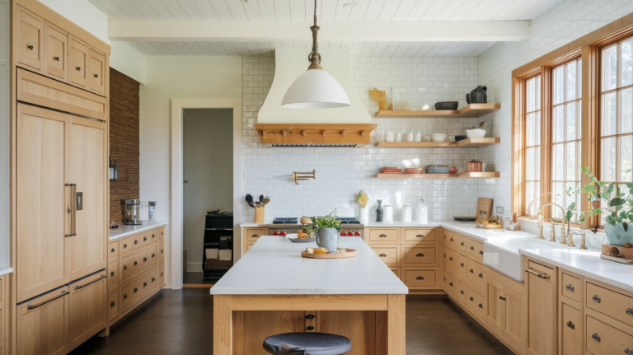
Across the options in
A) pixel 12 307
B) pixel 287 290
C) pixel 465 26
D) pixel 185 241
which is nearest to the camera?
pixel 287 290

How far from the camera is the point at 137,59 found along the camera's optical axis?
626 cm

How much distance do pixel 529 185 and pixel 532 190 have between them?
82mm

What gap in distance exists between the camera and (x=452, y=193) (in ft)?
21.9

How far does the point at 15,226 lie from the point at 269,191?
3.70m

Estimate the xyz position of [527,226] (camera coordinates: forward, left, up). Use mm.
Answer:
(5188, -2447, -575)

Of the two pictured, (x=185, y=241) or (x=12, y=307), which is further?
(x=185, y=241)

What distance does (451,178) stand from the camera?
665cm

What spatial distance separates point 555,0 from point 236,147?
4.32 metres

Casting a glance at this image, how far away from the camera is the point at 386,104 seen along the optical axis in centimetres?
647

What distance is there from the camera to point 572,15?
170 inches

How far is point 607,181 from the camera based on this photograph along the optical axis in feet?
12.5

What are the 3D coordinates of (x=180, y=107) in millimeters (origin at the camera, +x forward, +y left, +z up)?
(6465, 1963, 1015)

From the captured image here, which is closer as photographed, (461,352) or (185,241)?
(461,352)

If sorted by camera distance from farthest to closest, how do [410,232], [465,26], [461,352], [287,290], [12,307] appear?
[410,232] > [465,26] > [461,352] > [12,307] > [287,290]

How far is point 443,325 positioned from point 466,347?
0.66 m

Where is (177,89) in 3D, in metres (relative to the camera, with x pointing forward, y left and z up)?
(6.51, 2.03, 1.29)

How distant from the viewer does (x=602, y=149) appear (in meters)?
3.99

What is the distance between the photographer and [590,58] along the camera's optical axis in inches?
160

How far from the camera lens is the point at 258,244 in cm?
434

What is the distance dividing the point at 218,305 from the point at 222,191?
5599 millimetres

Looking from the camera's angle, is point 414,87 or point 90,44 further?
point 414,87

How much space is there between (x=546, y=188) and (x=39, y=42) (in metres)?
5.04
